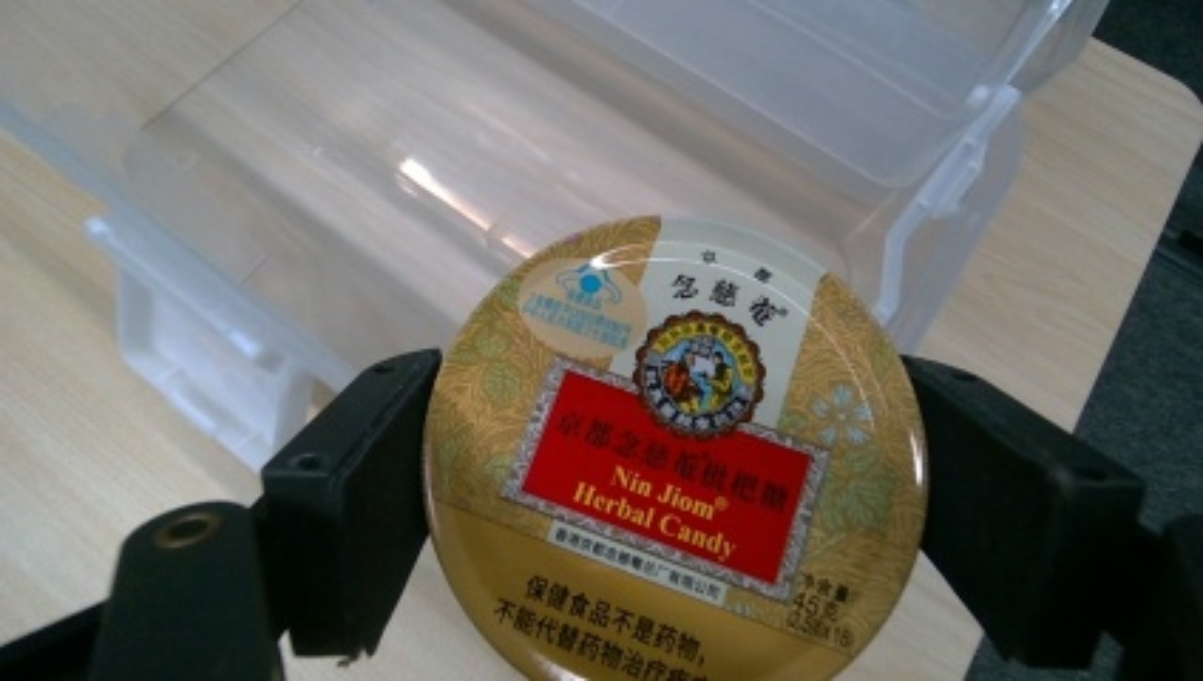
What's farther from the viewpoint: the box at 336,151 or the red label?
box
